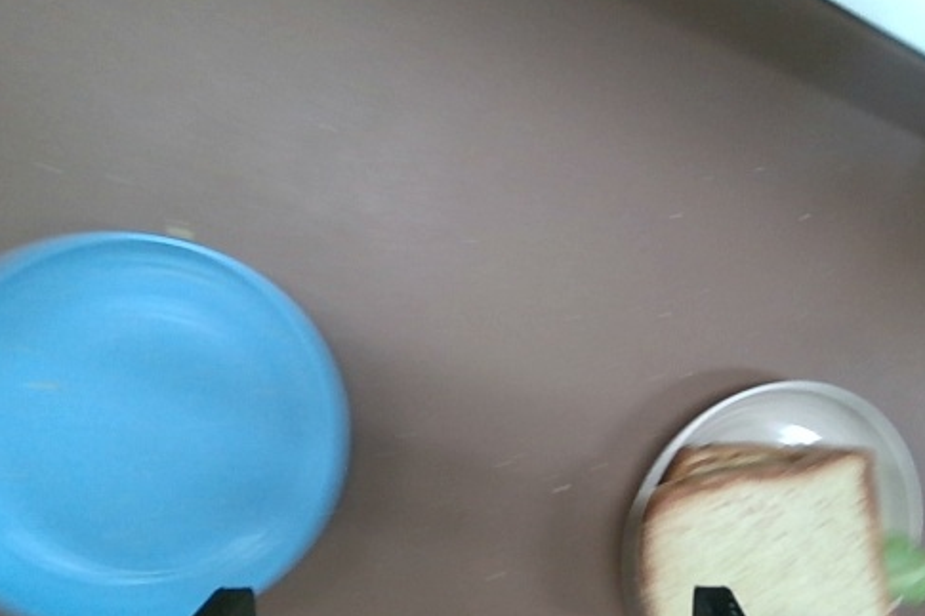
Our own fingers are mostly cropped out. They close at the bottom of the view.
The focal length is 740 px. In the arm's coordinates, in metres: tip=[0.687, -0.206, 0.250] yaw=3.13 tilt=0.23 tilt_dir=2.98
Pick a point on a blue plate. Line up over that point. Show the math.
Blue plate: pixel (128, 409)
Spot straight below the gripper: (401, 382)
Gap right in the image: about -0.138 m
Gap up in the image: about -0.003 m
Image right, in the arm's axes = (cos(yaw), sin(yaw)) = (cos(3.13), sin(3.13)) = (-1.000, 0.012)
Image up, in the arm's axes = (-sin(yaw), cos(yaw)) = (-0.012, -1.000)
Move = gap right * image right + gap up * image up = -0.138 * (-1.000, 0.012) + (-0.003) * (-0.012, -1.000) = (0.138, 0.001) m
Goal = tip + move = (0.687, -0.206) + (0.138, 0.001) = (0.825, -0.205) m
Distance to move = sqrt(0.138^2 + 0.001^2) = 0.138 m
Lined up before the move (within 0.02 m)? 0.138 >= 0.02, so no
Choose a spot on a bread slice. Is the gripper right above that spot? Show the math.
Bread slice: pixel (786, 533)
Spot straight below the gripper: (401, 382)
Gap right in the image: about 0.222 m
Gap up in the image: about -0.099 m
Image right, in the arm's axes = (cos(yaw), sin(yaw)) = (cos(3.13), sin(3.13)) = (-1.000, 0.012)
Image up, in the arm's axes = (-sin(yaw), cos(yaw)) = (-0.012, -1.000)
Move = gap right * image right + gap up * image up = 0.222 * (-1.000, 0.012) + (-0.099) * (-0.012, -1.000) = (-0.221, 0.102) m
Goal = tip + move = (0.687, -0.206) + (-0.221, 0.102) = (0.466, -0.104) m
Distance to move = sqrt((-0.221)^2 + 0.102^2) = 0.243 m
Lined up (within 0.02 m)? 0.243 >= 0.02, so no
